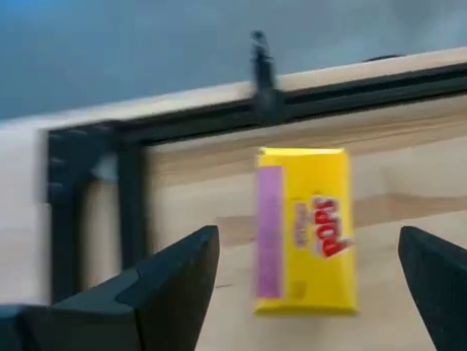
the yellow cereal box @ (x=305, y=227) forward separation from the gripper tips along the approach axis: 26 mm.
